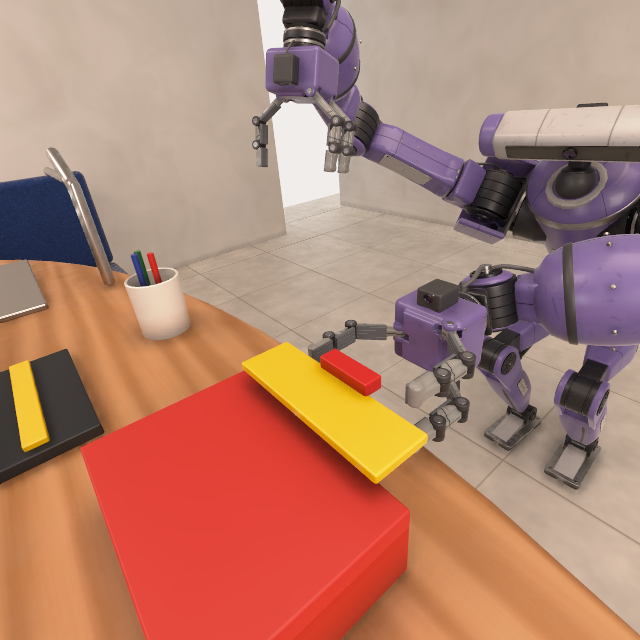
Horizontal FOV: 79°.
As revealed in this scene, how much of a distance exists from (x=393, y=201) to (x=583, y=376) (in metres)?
3.238

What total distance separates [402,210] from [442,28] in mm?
1438

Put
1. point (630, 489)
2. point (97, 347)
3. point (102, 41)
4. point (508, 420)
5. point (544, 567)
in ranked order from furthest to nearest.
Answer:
1. point (102, 41)
2. point (508, 420)
3. point (630, 489)
4. point (97, 347)
5. point (544, 567)

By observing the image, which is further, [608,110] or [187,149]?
[187,149]

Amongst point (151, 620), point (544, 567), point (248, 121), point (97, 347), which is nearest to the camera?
point (151, 620)

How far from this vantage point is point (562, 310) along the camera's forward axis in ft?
1.388

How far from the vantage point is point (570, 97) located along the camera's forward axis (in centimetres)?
245.1

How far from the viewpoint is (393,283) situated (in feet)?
8.280

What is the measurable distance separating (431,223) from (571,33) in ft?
5.189

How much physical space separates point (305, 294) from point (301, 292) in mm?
44

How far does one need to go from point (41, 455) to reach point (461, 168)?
91.5 cm

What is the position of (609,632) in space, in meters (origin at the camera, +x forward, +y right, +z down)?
(0.247, 0.184, 0.199)

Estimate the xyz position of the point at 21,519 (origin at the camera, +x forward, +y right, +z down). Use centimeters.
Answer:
(35.4, -27.1, 18.1)

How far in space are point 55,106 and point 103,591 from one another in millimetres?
2872

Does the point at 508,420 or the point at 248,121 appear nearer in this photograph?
the point at 508,420

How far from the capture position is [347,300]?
2366mm

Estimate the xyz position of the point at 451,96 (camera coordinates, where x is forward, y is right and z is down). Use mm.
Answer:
(3035, 1026, -1744)

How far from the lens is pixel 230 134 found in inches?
118.91

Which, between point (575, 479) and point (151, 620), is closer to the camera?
point (151, 620)

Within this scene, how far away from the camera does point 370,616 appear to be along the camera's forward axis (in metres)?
0.265

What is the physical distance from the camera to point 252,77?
2980 millimetres

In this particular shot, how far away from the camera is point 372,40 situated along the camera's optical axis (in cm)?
339.4

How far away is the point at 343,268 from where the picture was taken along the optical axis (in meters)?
2.816
